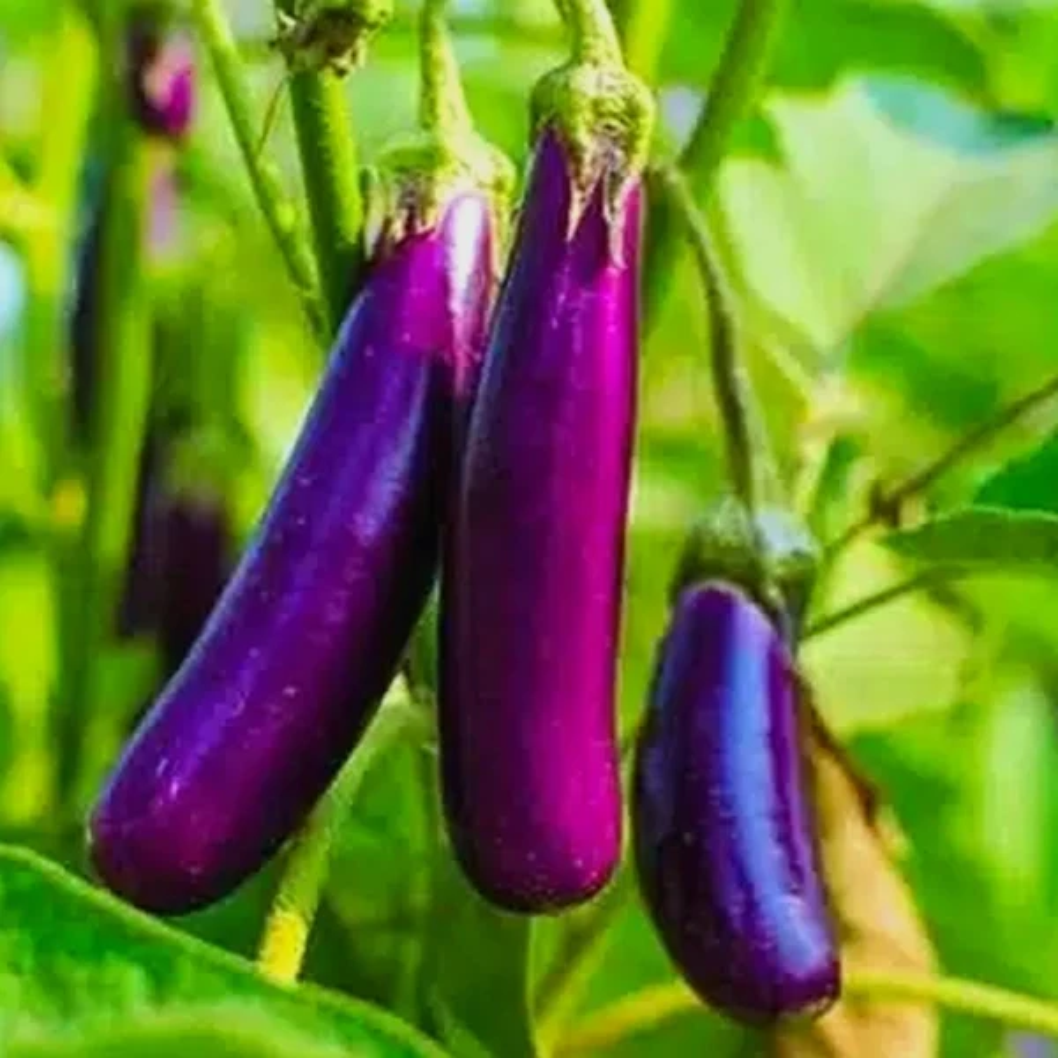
Question: Jaw opening for the eggplant seen at column 545, row 556? A rough figure will do. Say it as you would aloud.
Answer: Four centimetres.

Question: Jaw opening for the green calyx seen at column 596, row 126? A rough figure will do. Say it as you would aloud.
Answer: Three centimetres.

Question: distance camera the green calyx seen at column 596, row 126
A rough figure will do. Say it as you would aloud.
Answer: One hundred twenty-three centimetres.

Question: I'm curious how long the eggplant seen at column 545, row 556 is. A rough figure will do. Say it as you would aloud.
Answer: Seventeen centimetres.

Question: Give an estimate of the overall length of the eggplant stem seen at column 727, row 360. A rough figure will do. Say it as you would aloud.
Answer: Nine centimetres.

